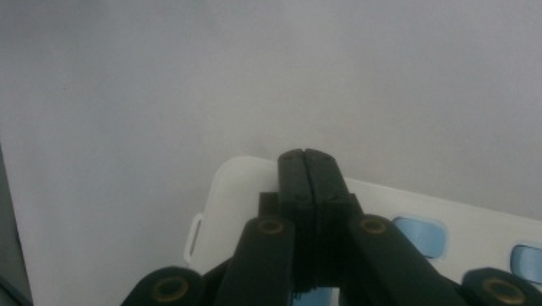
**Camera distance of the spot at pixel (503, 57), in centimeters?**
15.4 cm

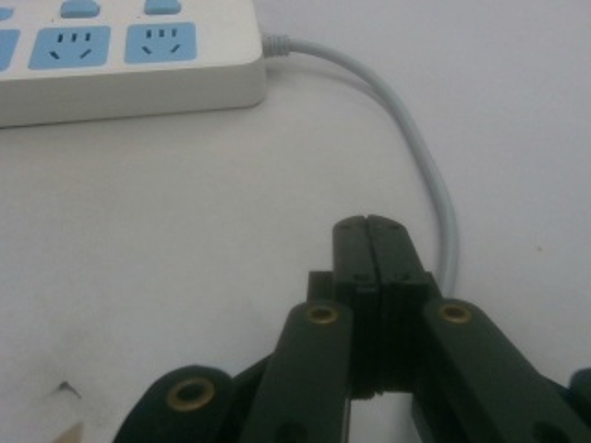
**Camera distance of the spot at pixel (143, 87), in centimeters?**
20.8 cm

